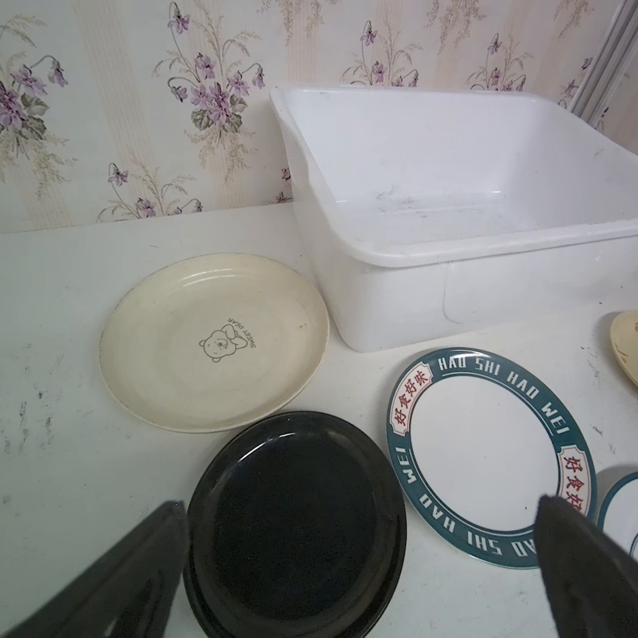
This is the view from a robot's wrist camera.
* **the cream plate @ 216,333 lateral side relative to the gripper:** left
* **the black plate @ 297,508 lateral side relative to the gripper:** left
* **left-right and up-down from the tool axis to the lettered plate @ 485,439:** 0.114 m right; 0.152 m down
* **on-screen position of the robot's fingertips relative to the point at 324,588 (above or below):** above
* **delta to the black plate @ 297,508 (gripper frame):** 0.046 m left; 0.153 m down; 0.117 m forward
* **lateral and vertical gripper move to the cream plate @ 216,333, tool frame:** 0.142 m left; 0.088 m down
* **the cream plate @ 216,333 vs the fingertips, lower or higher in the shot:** higher
